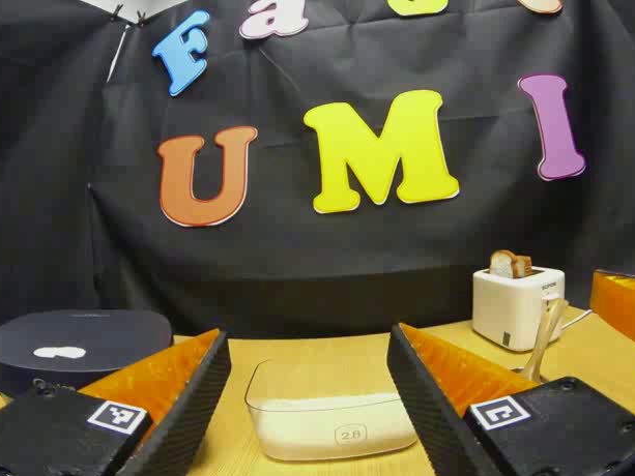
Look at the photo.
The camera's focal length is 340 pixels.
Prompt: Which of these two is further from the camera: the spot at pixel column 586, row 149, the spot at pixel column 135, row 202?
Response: the spot at pixel column 135, row 202

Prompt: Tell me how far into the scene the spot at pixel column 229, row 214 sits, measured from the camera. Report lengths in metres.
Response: 0.796 m

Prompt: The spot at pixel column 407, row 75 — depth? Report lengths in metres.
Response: 0.654 m

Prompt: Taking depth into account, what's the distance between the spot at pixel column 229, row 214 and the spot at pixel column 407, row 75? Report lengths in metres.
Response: 0.581 m

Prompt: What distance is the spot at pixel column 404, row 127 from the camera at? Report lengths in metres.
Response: 0.665 m

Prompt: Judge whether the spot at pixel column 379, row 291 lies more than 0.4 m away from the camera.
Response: yes

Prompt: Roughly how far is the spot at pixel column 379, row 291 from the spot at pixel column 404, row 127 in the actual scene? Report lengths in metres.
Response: 0.413 m

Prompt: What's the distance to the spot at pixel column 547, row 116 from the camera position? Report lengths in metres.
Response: 0.556 m

